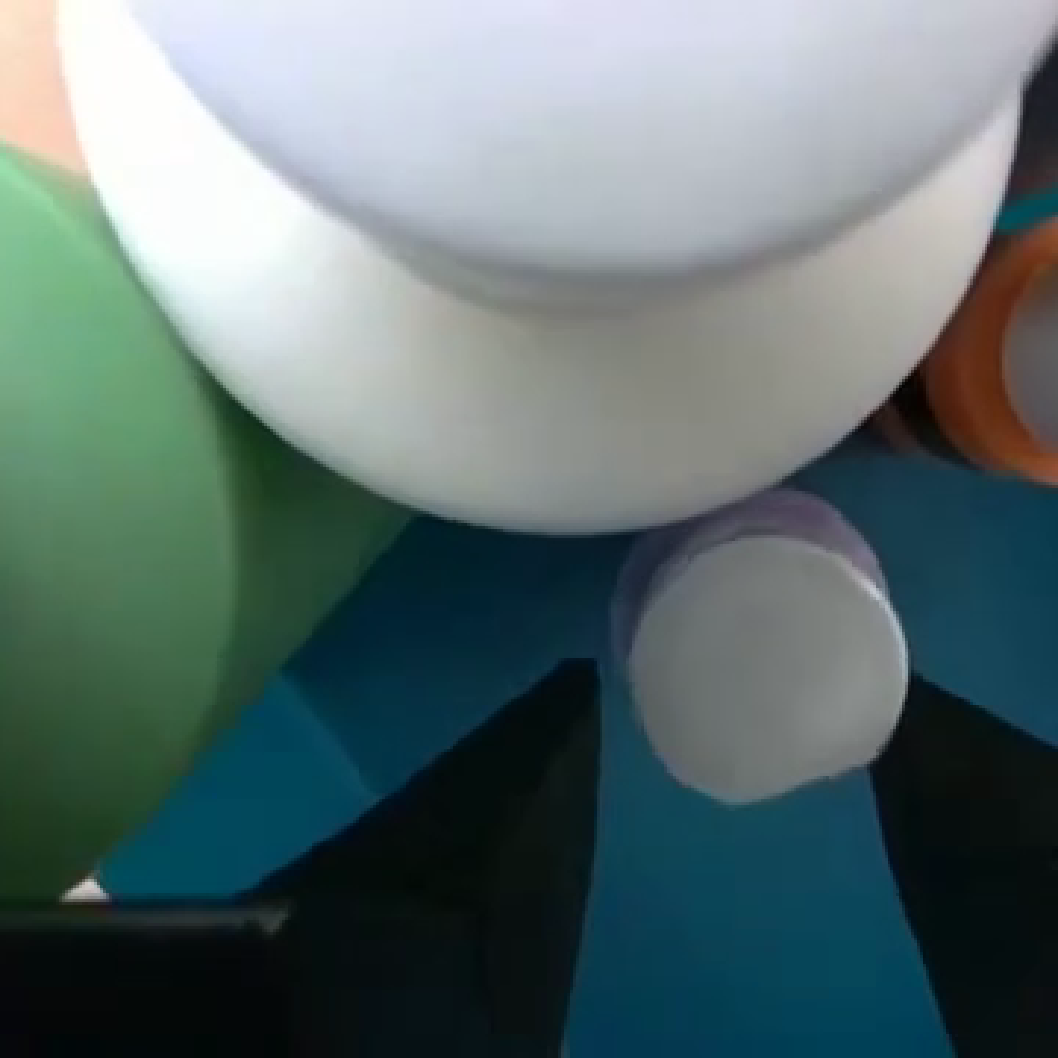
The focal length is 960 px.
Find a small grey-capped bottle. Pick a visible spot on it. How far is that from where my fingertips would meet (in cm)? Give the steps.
Where the fingertips would meet: pixel (737, 703), depth ~ 11.0 cm
Small grey-capped bottle: pixel (762, 653), depth ~ 8.8 cm
Forward = object depth - fingertip depth = 8.8 - 11.0 = -2.2 cm
Right of the fingertips ~ 0.0 cm
Down from the fingertips ~ -0.8 cm
Straight-line distance = sqrt(forward**2 + right**2 + down**2) = sqrt((-2.2)**2 + 0.0**2 + (-0.8)**2) = 2.3 cm
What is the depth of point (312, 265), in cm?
4.4
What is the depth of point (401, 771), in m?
0.196
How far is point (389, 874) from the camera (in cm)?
6.2
